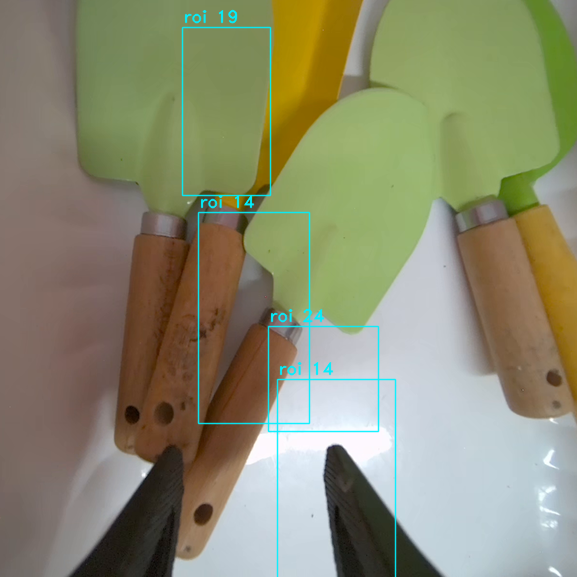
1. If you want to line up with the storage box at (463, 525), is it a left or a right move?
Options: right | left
right
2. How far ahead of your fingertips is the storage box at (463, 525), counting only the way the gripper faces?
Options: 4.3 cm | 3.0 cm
3.0 cm
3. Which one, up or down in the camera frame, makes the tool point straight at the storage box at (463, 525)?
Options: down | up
down
